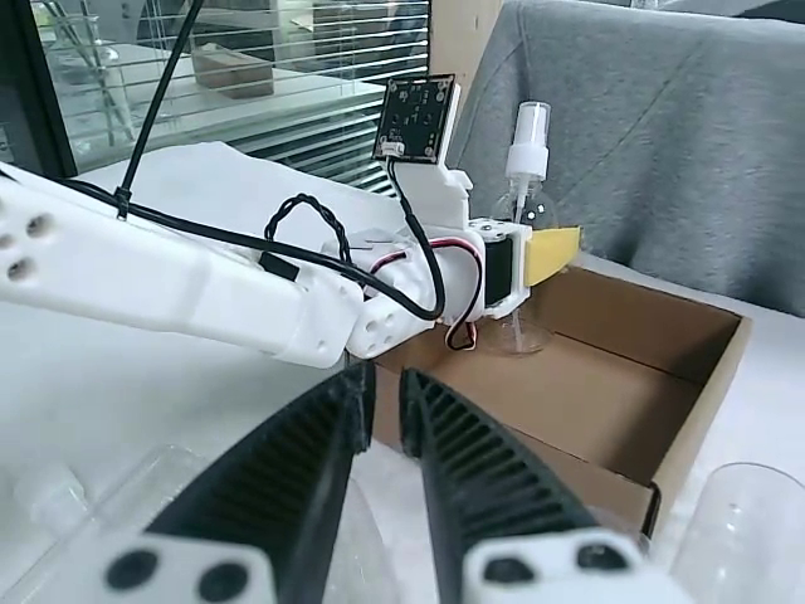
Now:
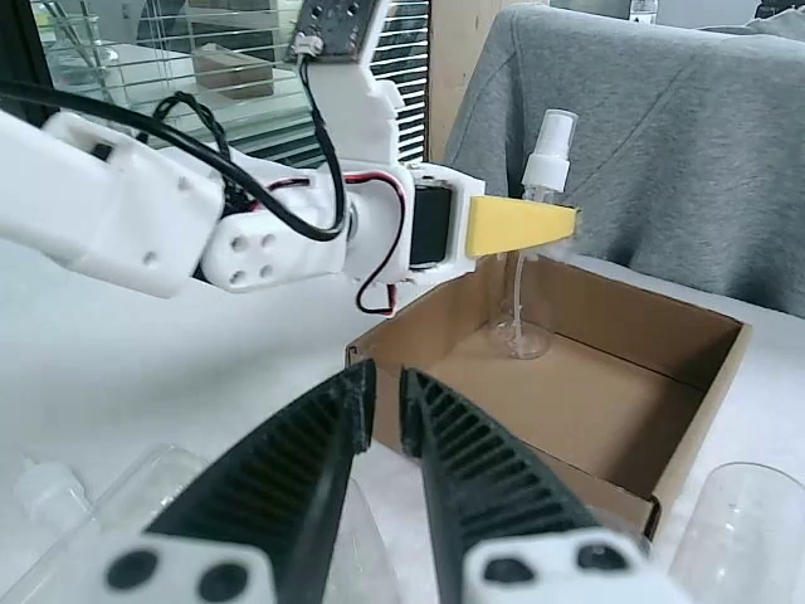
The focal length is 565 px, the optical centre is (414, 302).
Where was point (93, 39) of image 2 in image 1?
[93, 39]
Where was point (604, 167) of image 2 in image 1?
[606, 159]
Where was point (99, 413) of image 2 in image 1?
[100, 414]
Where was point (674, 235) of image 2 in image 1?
[678, 226]
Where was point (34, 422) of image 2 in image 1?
[35, 423]
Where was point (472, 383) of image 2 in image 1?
[472, 380]
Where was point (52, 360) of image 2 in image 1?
[53, 361]
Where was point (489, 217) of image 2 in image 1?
moved
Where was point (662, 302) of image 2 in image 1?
[663, 297]
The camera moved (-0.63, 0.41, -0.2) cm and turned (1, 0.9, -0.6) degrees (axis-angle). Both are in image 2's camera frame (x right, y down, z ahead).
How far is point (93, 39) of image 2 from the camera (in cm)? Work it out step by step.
Same point in image 1: (93, 39)
Lens distortion: small
With the camera's turn undone = (93, 39) rotated by (-1, -0.9, 0.6) degrees = (87, 45)
Parallax in x = 87 - 93 = -6 px, too small to triangulate
Estimated depth ≈ 65.7 cm
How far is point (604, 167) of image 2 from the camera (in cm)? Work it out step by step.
Same point in image 1: (606, 159)
Lens distortion: small
With the camera's turn undone = (606, 159) rotated by (-1, -0.9, 0.6) degrees = (597, 172)
Parallax in x = 597 - 604 = -7 px, too small to triangulate
Estimated depth ≈ 46.2 cm
